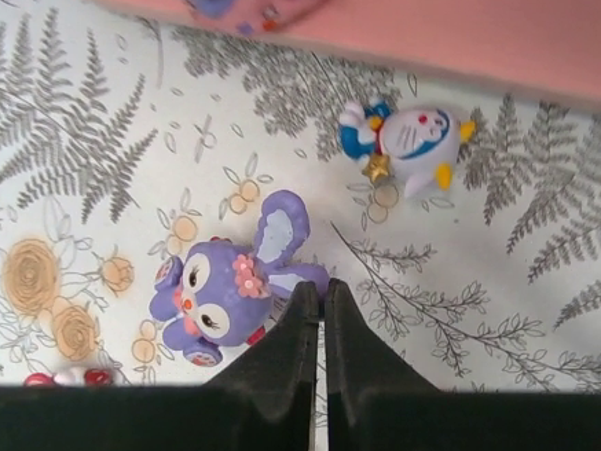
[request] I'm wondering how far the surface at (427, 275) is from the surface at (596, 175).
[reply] roughly 6.9 cm
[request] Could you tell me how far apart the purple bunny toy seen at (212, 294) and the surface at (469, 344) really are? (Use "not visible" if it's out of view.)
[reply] I'd say 9.6 cm.
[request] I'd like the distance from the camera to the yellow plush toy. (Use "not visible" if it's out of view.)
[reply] not visible
